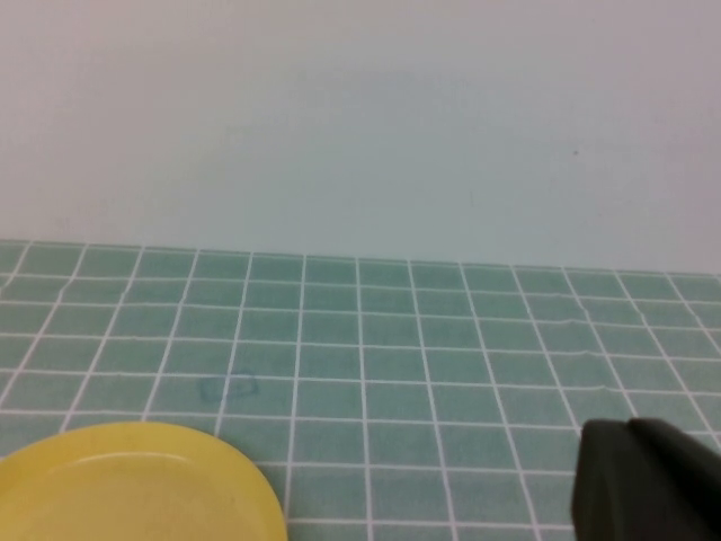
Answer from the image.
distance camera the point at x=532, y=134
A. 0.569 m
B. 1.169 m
A
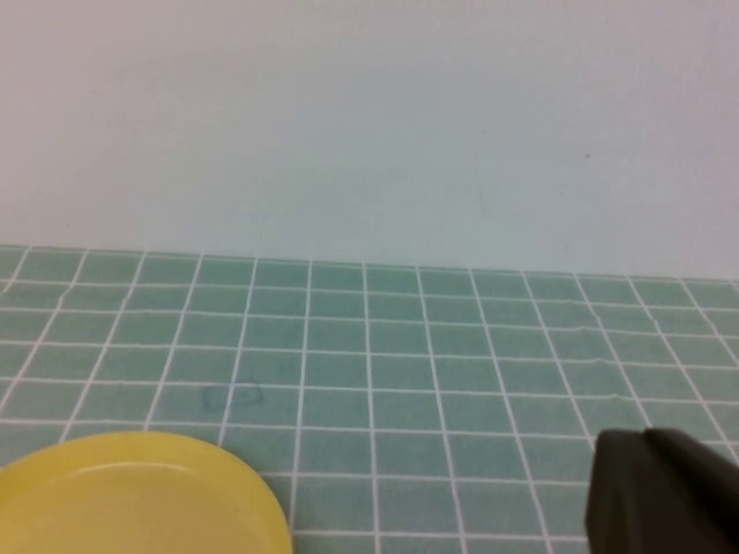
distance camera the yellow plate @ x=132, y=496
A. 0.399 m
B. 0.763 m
A
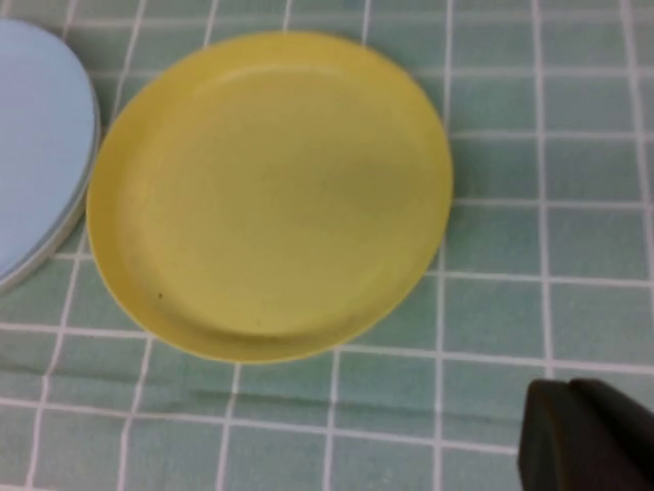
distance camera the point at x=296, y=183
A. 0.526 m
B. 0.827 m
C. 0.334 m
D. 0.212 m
C
